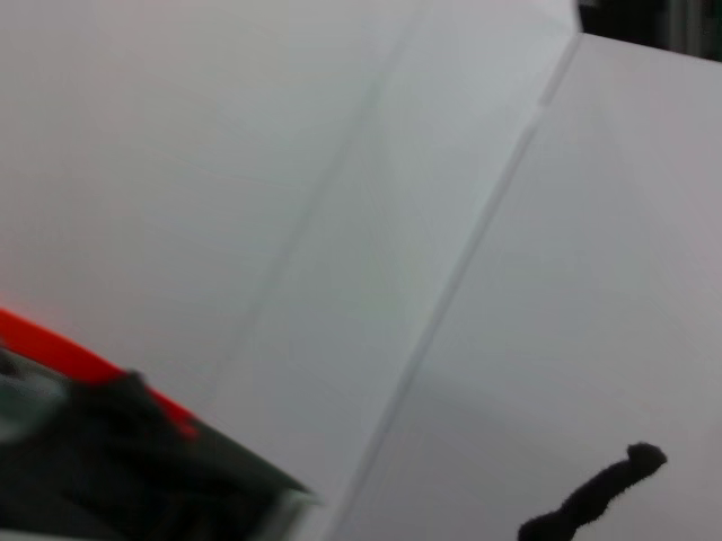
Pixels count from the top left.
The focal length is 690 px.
point (x=441, y=187) depth (from camera)	919mm
viewer distance to point (x=88, y=319)	542mm
distance from camera to point (x=213, y=419)	690mm
depth of point (x=482, y=406)	946mm
sensor-to-point (x=366, y=355) distance	891mm
point (x=625, y=239) camera distance	965mm
